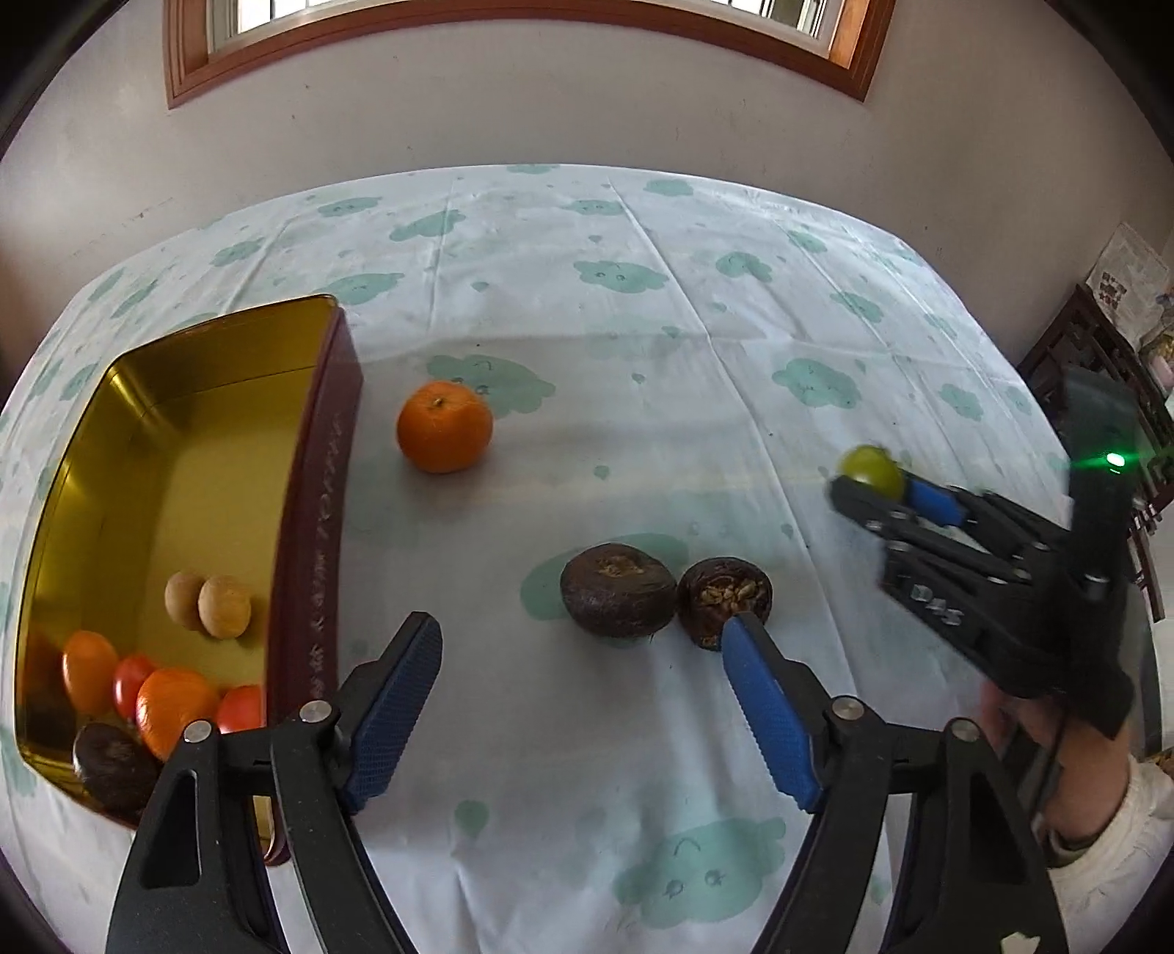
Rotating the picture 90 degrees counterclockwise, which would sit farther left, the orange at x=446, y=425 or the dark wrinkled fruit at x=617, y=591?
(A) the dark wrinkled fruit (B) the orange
B
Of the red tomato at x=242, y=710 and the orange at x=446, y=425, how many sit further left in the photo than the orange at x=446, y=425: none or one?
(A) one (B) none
A
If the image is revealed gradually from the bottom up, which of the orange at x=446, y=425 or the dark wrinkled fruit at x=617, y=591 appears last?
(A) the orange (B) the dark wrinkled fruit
A
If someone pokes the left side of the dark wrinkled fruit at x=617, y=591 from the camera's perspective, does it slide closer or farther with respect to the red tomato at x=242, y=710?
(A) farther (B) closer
A
